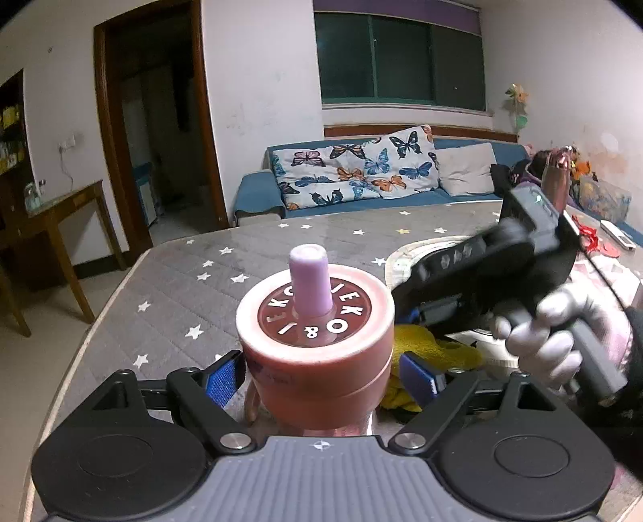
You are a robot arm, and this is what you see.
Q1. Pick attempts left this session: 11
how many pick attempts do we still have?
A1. There are 11 pick attempts left.

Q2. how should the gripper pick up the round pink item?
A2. Close evenly around its sides with a firm but gentle grip and keep it upright.

Q3. how far is it the pink container @ (318, 353) to the surface at (153, 165)
I need it in metres.
A3. Just about 4.19 metres.

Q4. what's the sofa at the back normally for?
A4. It's for people to sit or lounge on.

Q5. What distance is the table @ (181, 289) from the camera at, in metres?
A5. 0.44 metres.

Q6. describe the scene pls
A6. A black gripper with blue pads faces a round pink object with a knob on top, on a star-patterned surface, with a gloved hand holding a black device at right and a sofa with cushions behind.

